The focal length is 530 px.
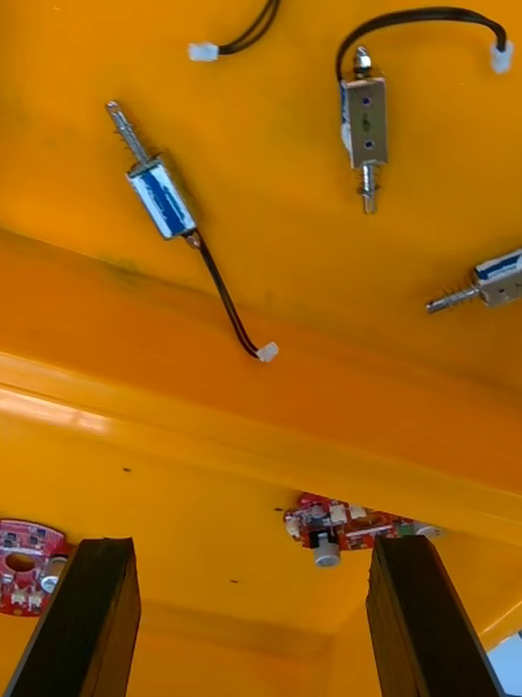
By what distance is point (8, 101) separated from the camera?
18.5 centimetres

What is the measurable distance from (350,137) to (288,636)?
38.8cm

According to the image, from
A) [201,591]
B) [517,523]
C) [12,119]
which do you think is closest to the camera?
[12,119]

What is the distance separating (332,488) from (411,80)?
157mm

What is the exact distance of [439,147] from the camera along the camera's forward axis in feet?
0.637

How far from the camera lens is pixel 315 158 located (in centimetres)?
19.8

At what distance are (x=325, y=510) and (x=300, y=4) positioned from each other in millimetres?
249

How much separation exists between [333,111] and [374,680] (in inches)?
14.09

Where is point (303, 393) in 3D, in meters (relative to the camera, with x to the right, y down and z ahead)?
(0.017, 0.018, 0.214)

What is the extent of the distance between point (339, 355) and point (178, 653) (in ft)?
1.009

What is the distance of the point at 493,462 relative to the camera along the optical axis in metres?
0.224

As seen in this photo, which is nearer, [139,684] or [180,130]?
[180,130]

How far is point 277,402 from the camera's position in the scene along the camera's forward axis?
0.205m

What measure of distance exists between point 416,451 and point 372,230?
0.299ft

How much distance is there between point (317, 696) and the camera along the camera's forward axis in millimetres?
425

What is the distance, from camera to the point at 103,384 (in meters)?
0.182

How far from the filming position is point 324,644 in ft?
1.417

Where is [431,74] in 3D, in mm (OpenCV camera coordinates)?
(60, -97, 178)

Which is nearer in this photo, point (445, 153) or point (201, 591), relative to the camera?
point (445, 153)

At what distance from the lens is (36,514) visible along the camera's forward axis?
33.4 centimetres

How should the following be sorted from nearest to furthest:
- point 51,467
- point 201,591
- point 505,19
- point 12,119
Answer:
point 505,19
point 12,119
point 51,467
point 201,591

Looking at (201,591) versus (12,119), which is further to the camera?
(201,591)

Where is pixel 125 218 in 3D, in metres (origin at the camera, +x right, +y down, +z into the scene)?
(-0.056, -0.054, 0.214)
